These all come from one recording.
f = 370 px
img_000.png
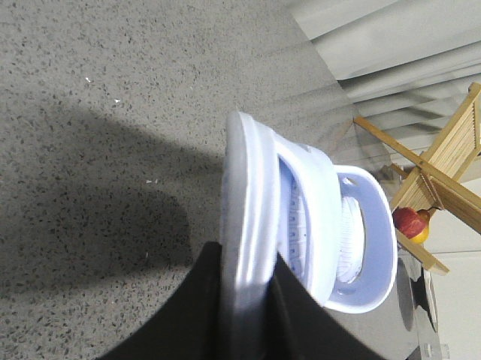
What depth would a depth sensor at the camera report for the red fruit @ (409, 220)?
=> The camera sees the red fruit @ (409, 220) at a depth of 83.5 centimetres.
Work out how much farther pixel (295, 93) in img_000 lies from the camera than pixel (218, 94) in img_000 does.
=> The depth offset of pixel (295, 93) in img_000 relative to pixel (218, 94) in img_000 is 20.8 centimetres.
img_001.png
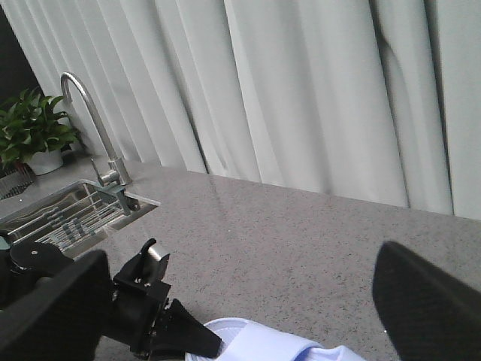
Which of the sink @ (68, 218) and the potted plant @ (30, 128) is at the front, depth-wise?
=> Checking the sink @ (68, 218) against the potted plant @ (30, 128), the one with less depth is the sink.
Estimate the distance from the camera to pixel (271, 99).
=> From where the picture was taken, pixel (271, 99) is about 76.4 centimetres away.
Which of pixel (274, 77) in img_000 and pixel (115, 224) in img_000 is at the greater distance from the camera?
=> From the camera's viewpoint, the farther of pixel (274, 77) in img_000 and pixel (115, 224) in img_000 is pixel (274, 77) in img_000.
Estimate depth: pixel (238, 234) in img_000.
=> The distance from the camera to pixel (238, 234) in img_000 is 9.7 centimetres.
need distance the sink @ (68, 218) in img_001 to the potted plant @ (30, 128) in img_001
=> A string stretched from the sink @ (68, 218) in img_001 to the potted plant @ (30, 128) in img_001 would measure 58.8 centimetres.
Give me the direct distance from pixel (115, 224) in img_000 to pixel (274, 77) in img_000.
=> The distance from pixel (115, 224) in img_000 to pixel (274, 77) in img_000 is 34.7 centimetres.
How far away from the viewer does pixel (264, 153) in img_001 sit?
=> The camera is separated from pixel (264, 153) in img_001 by 86.5 centimetres.
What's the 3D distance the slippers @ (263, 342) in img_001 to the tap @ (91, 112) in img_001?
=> The Euclidean distance from the slippers @ (263, 342) in img_001 to the tap @ (91, 112) in img_001 measures 92.8 centimetres.
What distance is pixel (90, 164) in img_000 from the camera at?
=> The scene depth at pixel (90, 164) in img_000 is 23.2 centimetres.
